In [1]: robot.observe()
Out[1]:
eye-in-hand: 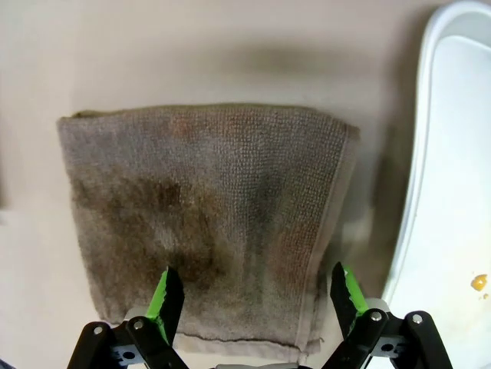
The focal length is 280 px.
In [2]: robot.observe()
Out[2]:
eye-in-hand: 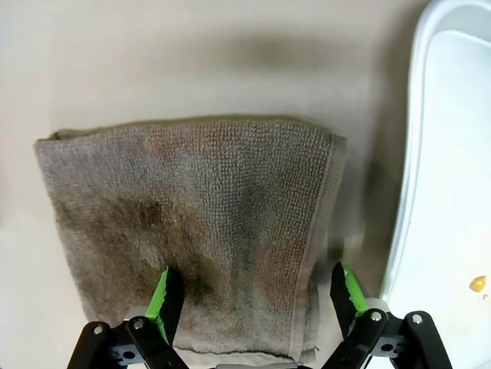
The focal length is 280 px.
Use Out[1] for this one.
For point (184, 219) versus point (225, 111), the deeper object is point (184, 219).
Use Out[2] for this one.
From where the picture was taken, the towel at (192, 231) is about 13.2 centimetres away.
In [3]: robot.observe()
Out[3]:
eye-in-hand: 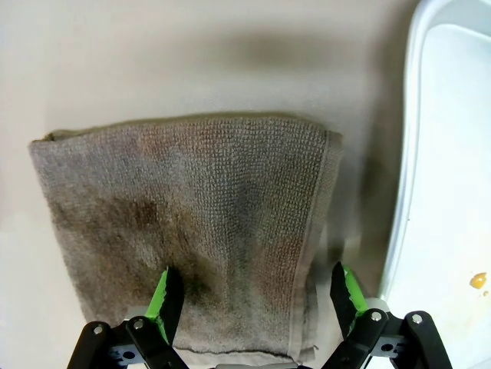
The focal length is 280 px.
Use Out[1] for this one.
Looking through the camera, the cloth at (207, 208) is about 13.5 centimetres away.
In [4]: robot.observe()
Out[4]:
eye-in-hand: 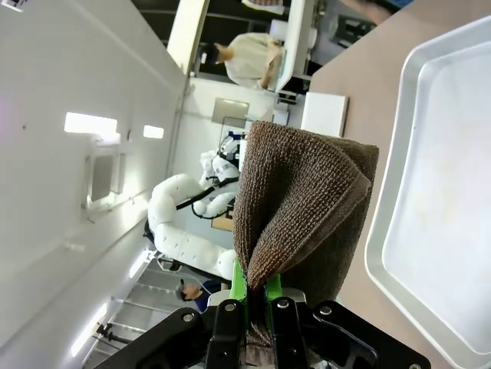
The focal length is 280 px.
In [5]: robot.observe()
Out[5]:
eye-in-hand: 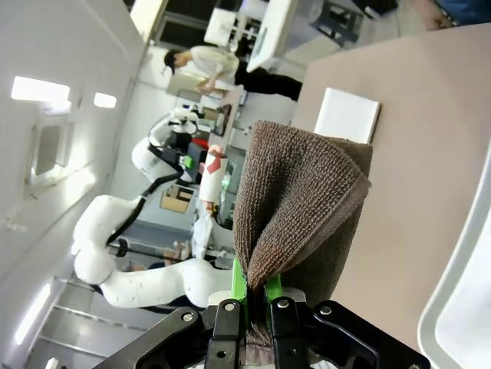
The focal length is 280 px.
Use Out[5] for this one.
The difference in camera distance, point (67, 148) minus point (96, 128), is -86.8 centimetres.
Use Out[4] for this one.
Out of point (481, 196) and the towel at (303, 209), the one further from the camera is point (481, 196).
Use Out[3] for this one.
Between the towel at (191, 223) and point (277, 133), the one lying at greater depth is the towel at (191, 223).
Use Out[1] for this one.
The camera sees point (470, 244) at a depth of 14.3 centimetres.
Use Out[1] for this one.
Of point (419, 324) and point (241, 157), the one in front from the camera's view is point (419, 324).
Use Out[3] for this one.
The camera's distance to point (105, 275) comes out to 15.3 centimetres.
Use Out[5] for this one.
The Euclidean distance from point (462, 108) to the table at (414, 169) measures 13.1 centimetres.
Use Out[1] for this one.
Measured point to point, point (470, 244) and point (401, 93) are 11.5 centimetres apart.
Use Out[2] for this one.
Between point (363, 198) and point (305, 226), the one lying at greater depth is point (363, 198).
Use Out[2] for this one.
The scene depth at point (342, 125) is 12.2 centimetres.
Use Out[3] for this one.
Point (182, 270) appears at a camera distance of 14.2 centimetres.
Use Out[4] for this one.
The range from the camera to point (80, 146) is 239.6 centimetres.
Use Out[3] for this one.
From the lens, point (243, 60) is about 11.4 centimetres away.
